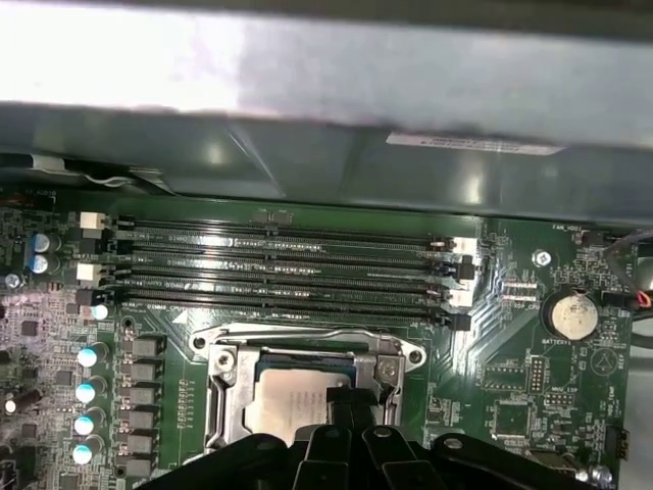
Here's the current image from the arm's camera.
- the round coin battery at (568, 314) range from camera: 173 millimetres
- the cpu at (291, 395) observed depth: 171 millimetres
- viewer distance to pixel (113, 223): 166 millimetres
- sensor-to-silver retention bracket at (229, 393) distance: 172 millimetres
- lens-to-pixel (3, 210) distance: 177 millimetres
- pixel (172, 218) depth (from camera): 176 millimetres
